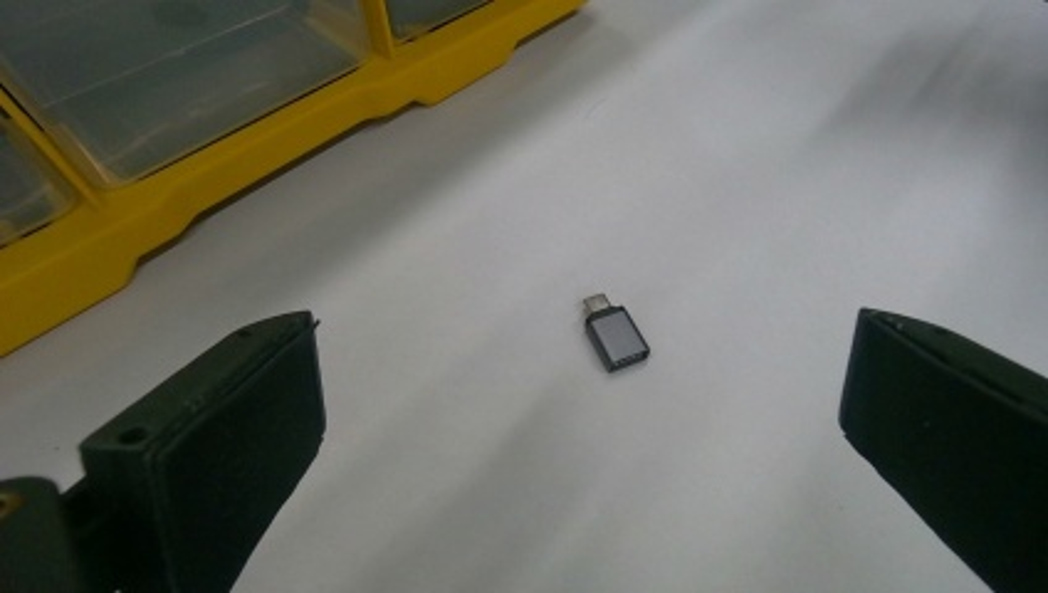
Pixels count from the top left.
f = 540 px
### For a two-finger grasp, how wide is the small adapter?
1.4 cm.

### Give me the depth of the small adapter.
17.1 cm.

